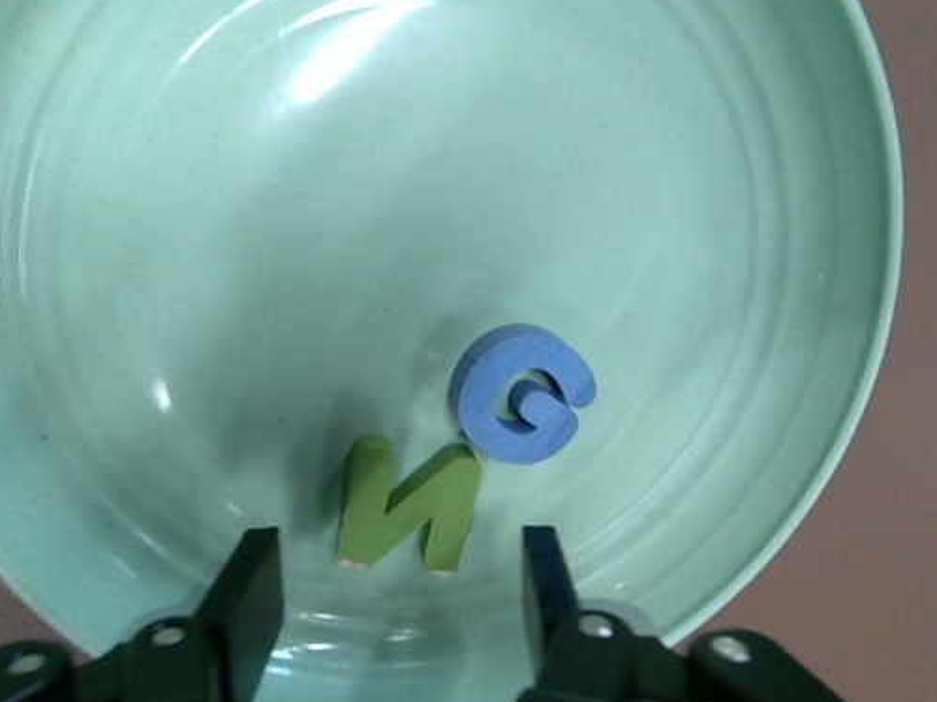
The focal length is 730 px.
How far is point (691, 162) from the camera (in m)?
0.167
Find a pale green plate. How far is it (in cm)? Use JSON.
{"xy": [265, 122], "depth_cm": 14.8}
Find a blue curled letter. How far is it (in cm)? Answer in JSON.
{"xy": [511, 350], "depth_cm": 16.3}
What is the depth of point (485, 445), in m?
0.166
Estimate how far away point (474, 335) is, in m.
0.167
